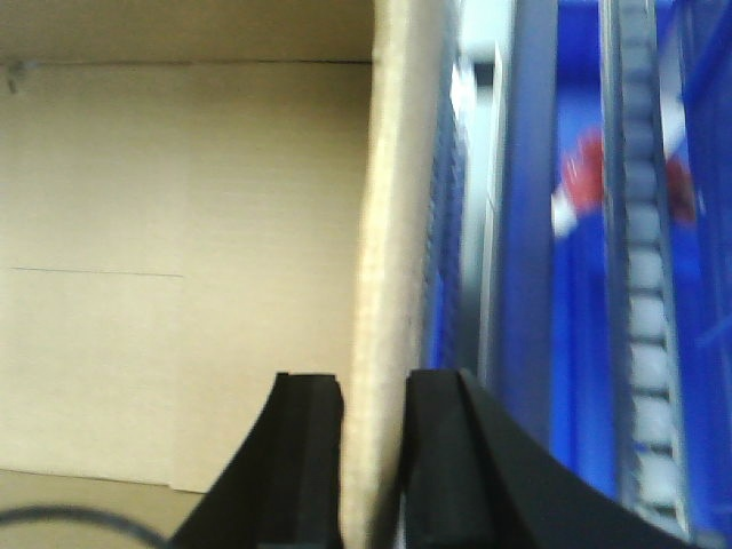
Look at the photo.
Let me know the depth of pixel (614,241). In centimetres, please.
Around 42.9 centimetres
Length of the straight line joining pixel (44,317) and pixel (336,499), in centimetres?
Around 33.3 centimetres
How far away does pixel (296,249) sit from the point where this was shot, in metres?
Around 0.323 metres
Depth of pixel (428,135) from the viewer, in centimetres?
Around 13.5 centimetres
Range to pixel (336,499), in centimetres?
Around 7.9 centimetres
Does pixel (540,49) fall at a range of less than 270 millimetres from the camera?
No
